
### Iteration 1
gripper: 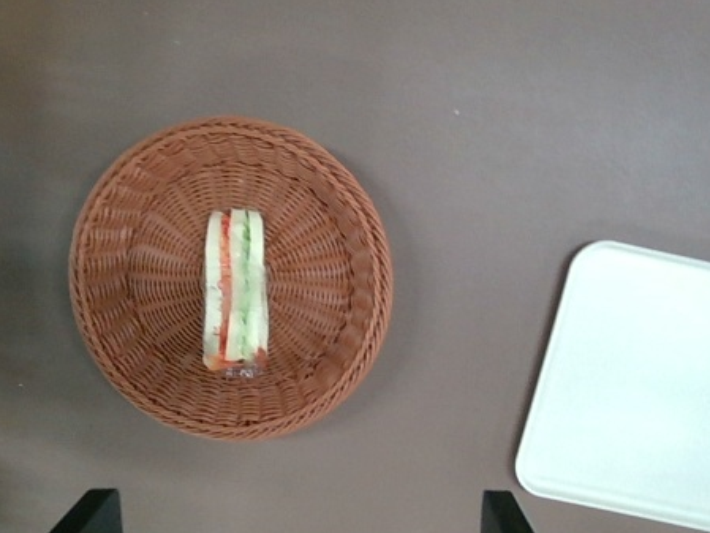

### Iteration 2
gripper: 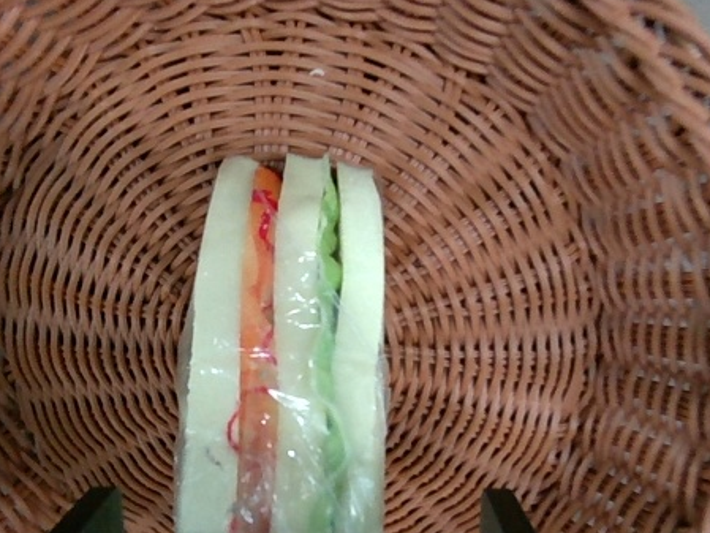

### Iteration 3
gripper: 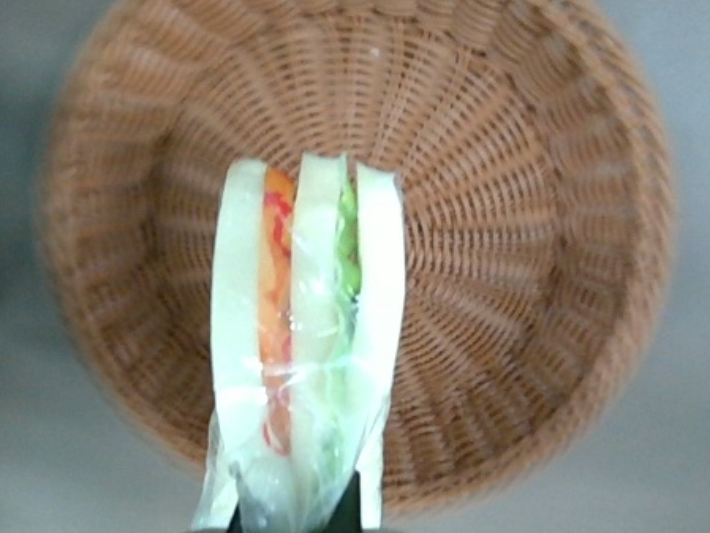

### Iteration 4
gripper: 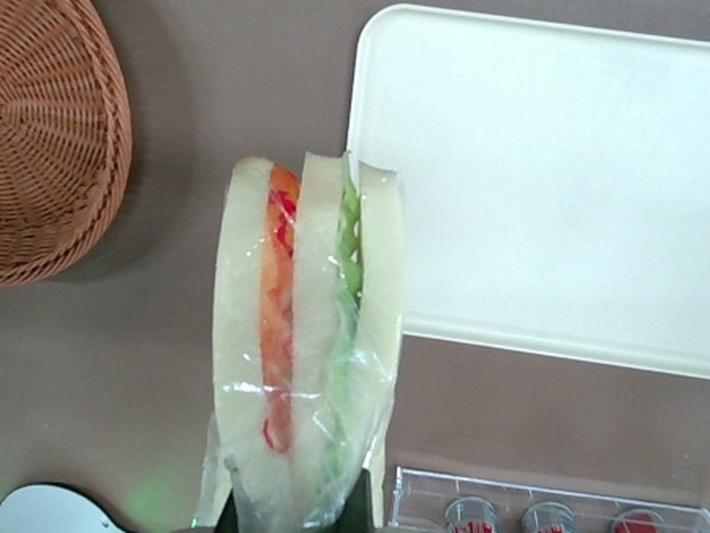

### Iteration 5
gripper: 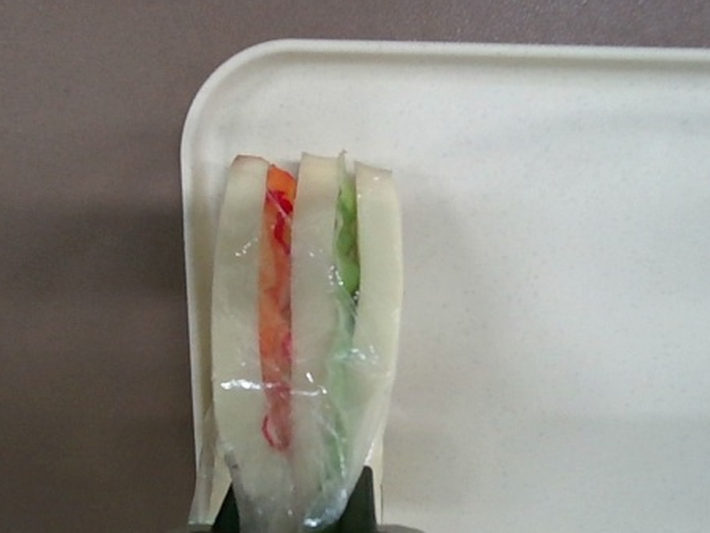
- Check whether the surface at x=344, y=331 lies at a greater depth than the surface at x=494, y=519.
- No.
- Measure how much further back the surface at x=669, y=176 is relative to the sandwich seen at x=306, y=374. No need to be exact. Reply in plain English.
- My estimate is 6 centimeters.
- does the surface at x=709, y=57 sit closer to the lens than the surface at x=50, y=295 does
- Yes.
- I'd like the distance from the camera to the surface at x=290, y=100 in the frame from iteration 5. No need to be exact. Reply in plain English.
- About 19 centimeters from the camera.
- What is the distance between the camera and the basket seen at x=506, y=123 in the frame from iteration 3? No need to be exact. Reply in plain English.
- Somewhere near 30 centimeters.
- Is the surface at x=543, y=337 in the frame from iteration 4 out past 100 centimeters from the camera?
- No.
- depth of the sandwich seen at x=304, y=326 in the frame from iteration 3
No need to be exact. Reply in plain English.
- Around 13 centimeters.
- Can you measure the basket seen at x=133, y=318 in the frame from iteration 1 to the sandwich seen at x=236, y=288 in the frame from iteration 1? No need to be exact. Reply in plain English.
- Somewhere around 15 centimeters.
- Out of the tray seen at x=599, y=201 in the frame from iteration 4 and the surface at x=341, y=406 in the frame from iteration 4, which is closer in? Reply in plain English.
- Looks like the surface at x=341, y=406 in the frame from iteration 4.
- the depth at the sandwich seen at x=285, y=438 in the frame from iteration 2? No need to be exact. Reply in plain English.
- Approximately 14 centimeters.
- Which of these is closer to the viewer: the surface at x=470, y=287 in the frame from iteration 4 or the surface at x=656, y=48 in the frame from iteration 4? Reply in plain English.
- Closer: the surface at x=656, y=48 in the frame from iteration 4
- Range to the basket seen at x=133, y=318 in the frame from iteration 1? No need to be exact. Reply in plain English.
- It's 59 centimeters away.
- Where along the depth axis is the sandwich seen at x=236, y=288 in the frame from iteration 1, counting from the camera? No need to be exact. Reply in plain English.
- Estimated at 51 centimeters.
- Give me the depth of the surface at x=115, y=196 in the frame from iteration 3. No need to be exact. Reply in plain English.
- About 30 centimeters from the camera.
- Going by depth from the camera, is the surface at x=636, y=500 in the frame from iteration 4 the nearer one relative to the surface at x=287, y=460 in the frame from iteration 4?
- No.
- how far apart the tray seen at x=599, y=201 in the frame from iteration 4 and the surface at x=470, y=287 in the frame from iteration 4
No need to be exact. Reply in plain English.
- Around 13 centimeters.
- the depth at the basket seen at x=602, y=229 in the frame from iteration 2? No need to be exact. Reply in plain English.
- I'd estimate 19 centimeters.
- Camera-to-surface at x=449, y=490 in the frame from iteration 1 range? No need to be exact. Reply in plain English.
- Roughly 62 centimeters from the viewpoint.
